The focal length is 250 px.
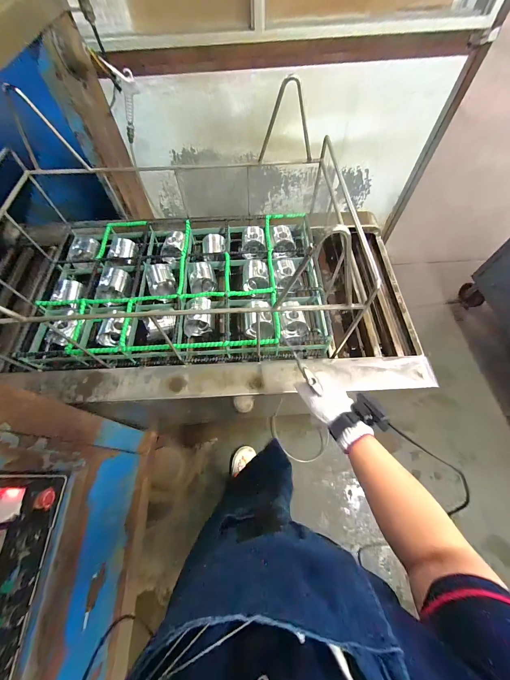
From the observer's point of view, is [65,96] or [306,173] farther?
[306,173]

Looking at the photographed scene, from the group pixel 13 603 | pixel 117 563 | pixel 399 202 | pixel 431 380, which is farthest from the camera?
pixel 399 202

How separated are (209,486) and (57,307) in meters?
1.00

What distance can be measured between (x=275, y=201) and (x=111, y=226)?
88.3 cm

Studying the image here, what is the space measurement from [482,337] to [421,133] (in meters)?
1.22

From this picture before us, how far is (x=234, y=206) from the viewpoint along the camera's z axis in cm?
135.6

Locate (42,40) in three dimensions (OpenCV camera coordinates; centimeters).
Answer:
(-48.9, -68.8, 58.0)

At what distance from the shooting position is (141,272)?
0.76 metres

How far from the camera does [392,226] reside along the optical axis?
5.001 feet

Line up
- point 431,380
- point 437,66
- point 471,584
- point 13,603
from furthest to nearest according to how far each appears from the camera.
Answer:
point 437,66, point 431,380, point 13,603, point 471,584

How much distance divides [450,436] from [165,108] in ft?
6.47

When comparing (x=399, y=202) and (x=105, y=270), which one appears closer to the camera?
(x=105, y=270)

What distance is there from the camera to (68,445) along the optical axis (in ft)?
1.92

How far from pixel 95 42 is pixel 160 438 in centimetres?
138.7

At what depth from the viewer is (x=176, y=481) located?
1.19 m

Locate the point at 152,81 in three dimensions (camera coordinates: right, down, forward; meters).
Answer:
(-0.386, -0.977, 0.955)

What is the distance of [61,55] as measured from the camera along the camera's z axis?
24.16 inches

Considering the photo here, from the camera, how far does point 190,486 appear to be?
119.1cm

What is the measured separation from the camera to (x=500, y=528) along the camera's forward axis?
1129mm

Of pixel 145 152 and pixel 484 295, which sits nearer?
pixel 145 152

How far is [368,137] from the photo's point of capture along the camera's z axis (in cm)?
118.8

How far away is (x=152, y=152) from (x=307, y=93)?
0.73m

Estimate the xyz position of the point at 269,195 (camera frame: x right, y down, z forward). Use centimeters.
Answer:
(7.5, -77.0, 134.8)
